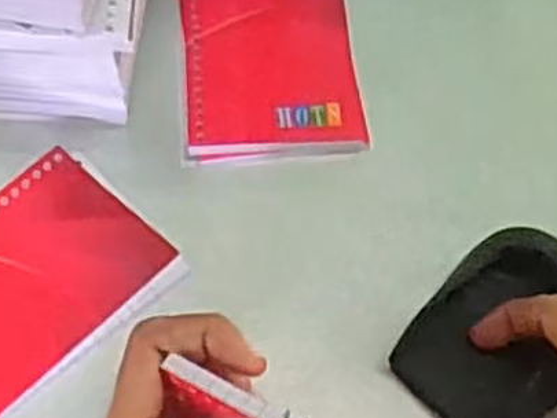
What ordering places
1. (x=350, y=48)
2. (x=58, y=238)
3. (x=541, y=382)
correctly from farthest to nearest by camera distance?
1. (x=350, y=48)
2. (x=58, y=238)
3. (x=541, y=382)

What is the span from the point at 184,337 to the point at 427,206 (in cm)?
16.1

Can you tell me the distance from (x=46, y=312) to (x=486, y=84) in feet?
0.774

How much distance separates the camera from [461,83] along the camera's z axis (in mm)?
468

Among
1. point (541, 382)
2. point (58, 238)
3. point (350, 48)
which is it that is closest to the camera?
point (541, 382)

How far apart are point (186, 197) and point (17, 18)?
0.109 m

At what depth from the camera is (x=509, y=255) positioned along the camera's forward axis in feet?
1.293

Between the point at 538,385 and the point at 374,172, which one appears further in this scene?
the point at 374,172

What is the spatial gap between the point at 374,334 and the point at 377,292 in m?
0.020

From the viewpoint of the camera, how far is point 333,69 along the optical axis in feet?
1.512

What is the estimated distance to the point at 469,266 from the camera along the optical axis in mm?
399

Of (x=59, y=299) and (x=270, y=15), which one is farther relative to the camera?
(x=270, y=15)

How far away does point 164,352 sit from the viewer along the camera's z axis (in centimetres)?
31.4

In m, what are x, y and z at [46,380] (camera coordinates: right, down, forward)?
(-0.095, 0.070, 0.383)

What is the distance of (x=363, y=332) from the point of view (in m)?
0.405

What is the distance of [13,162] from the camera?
437mm

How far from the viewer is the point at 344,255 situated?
422mm

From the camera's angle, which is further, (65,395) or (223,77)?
(223,77)

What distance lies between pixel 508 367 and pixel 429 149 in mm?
115

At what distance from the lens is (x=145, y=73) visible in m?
0.458

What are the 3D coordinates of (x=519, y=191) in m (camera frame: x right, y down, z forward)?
(0.111, -0.008, 0.442)

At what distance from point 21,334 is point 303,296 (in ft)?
0.396

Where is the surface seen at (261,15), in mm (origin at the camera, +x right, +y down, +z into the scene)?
(-8, -95, 471)
